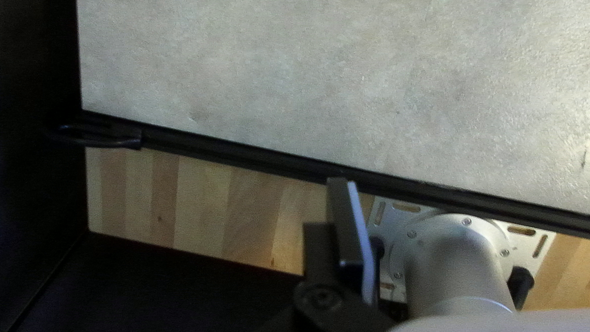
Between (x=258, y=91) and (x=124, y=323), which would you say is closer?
(x=258, y=91)

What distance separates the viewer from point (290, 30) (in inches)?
18.32

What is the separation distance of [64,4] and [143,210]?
0.745ft

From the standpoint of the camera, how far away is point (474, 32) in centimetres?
44.9

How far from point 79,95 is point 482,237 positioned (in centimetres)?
42.8

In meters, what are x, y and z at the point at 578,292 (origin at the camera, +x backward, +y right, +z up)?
(-0.571, 0.306, -0.137)

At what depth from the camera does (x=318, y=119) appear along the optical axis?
0.503m

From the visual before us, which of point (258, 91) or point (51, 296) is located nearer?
point (258, 91)

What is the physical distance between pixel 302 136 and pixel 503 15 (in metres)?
0.204

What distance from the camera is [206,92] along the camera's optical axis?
502 mm

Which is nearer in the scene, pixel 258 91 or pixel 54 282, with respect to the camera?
pixel 258 91

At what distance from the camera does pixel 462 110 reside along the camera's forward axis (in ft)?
1.583

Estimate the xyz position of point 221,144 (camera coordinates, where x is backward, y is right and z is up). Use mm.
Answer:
(-523, -73, 22)

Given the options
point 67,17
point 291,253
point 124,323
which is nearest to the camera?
point 67,17

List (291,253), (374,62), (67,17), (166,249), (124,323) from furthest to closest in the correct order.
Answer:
1. (124,323)
2. (166,249)
3. (291,253)
4. (67,17)
5. (374,62)

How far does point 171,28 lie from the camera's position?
47.7 centimetres

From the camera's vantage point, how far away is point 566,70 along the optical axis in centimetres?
45.5

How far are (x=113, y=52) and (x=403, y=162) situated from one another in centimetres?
29.4

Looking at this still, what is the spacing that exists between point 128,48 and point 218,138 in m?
0.118

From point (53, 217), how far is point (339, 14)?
62.2cm

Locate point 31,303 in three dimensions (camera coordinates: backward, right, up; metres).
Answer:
(-0.855, -0.432, -0.225)

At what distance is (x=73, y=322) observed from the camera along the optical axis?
2.766 ft

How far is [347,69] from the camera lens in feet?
1.563
